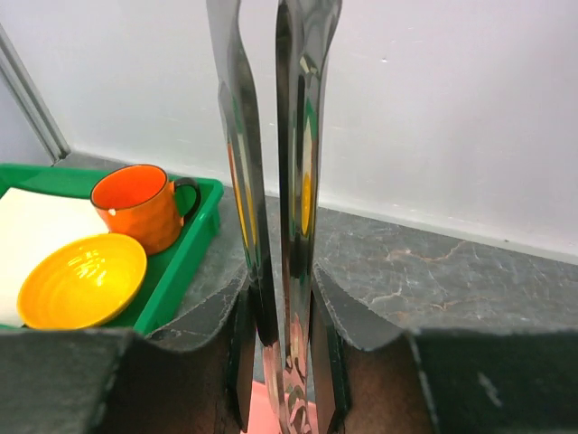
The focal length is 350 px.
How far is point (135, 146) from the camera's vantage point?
2.021ft

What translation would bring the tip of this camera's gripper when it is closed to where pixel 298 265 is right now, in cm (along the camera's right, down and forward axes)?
(0.5, -0.7, -4.4)

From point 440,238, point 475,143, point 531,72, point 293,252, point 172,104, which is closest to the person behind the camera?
point 293,252

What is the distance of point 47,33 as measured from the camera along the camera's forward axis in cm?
52.6

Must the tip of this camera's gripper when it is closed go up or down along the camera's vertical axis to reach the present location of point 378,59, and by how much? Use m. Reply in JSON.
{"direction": "up", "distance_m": 0.189}

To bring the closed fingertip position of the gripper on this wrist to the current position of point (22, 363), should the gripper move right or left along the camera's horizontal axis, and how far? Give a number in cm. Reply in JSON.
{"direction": "left", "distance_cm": 2.2}

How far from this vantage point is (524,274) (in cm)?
39.5

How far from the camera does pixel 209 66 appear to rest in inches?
18.00

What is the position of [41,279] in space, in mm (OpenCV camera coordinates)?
(-264, 67, 375)

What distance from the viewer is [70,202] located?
1.694 ft

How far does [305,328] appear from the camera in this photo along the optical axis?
11.9 centimetres

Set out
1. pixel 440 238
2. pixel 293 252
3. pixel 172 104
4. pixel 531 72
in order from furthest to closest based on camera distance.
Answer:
pixel 172 104 → pixel 440 238 → pixel 531 72 → pixel 293 252

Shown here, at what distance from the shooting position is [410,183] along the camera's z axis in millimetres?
457

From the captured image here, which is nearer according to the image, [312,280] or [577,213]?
[312,280]

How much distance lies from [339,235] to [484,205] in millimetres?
184

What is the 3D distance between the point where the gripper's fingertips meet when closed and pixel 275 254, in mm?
296

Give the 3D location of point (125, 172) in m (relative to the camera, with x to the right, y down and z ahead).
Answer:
(-0.202, -0.057, 0.439)

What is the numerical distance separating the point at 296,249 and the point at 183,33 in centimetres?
43.6

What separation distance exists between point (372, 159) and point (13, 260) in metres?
0.47

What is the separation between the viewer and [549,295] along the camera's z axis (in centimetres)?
37.4

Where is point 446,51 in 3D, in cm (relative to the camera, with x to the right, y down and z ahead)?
(15.7, -16.3, 34.5)

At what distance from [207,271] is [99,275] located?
4.61 inches

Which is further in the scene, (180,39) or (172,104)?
(172,104)

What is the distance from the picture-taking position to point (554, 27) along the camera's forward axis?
0.30 metres

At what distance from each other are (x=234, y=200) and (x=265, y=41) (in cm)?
22.0

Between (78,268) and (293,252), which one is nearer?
(293,252)

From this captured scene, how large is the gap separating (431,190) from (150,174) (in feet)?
1.17
